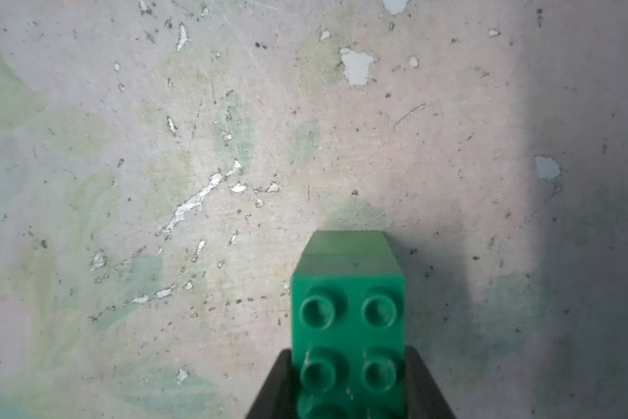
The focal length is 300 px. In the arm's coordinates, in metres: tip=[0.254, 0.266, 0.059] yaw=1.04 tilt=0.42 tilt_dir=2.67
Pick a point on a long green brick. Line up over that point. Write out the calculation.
Long green brick: at (349, 310)
Where the gripper would land: (342, 360)
Offset right in the picture ≈ 0.002 m
Offset up in the picture ≈ 0.021 m
Picture right, in the arm's axes = (cos(yaw), sin(yaw)) = (cos(1.04), sin(1.04)) = (0.506, 0.862)
Picture up, in the arm's axes = (-sin(yaw), cos(yaw)) = (-0.862, 0.506)
Move = offset right × picture right + offset up × picture up = 0.002 × (0.506, 0.862) + 0.021 × (-0.862, 0.506) = (-0.017, 0.012) m
Goal = tip + move = (0.254, 0.266) + (-0.017, 0.012) = (0.237, 0.278) m
Distance to move = √((-0.017)² + 0.012²) = 0.021 m
Already lined up (within 0.02 m)? 0.021 ≥ 0.02, so no
